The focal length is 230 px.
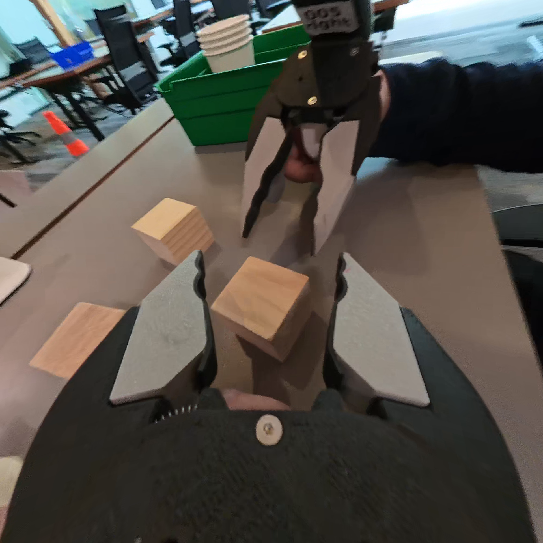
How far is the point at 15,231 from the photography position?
38.8 centimetres

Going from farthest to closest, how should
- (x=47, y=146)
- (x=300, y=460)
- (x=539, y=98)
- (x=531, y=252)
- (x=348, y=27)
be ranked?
(x=47, y=146) → (x=531, y=252) → (x=539, y=98) → (x=348, y=27) → (x=300, y=460)

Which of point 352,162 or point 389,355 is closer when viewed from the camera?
point 389,355

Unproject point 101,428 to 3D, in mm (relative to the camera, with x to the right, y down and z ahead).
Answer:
(-40, 37, 53)

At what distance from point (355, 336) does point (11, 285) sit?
42.4 centimetres

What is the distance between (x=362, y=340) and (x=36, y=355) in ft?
0.715

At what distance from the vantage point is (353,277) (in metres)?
0.106

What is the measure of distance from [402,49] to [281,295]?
13.590 feet

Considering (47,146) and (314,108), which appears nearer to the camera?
(314,108)

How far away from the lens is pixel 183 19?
275.9 cm

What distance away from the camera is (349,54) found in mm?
166

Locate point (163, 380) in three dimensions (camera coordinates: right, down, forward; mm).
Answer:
(-30, 30, 63)

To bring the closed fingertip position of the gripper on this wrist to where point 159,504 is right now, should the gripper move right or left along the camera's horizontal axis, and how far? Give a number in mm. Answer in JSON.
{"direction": "left", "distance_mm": 19}

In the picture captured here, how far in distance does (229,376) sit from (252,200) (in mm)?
143

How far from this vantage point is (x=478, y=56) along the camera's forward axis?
7.286ft

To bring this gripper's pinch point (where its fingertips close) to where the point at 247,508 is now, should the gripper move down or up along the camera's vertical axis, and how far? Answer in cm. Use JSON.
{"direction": "down", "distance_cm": 5.6}

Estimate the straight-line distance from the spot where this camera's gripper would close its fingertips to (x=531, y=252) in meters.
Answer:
1.104

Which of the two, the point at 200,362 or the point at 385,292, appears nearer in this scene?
the point at 200,362

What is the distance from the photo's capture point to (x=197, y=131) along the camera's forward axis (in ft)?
1.357

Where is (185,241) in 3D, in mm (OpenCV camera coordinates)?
(-89, -31, 237)

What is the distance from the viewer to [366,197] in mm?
261

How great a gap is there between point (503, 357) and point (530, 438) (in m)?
0.043

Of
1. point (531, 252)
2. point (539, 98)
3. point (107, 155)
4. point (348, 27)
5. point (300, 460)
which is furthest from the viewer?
point (531, 252)

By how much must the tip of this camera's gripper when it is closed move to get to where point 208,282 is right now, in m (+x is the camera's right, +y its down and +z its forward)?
(-0.065, 0.026, 0.083)

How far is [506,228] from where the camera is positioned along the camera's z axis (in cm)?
36.7

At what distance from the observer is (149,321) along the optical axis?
8.2 centimetres

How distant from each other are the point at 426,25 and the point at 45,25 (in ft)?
21.218
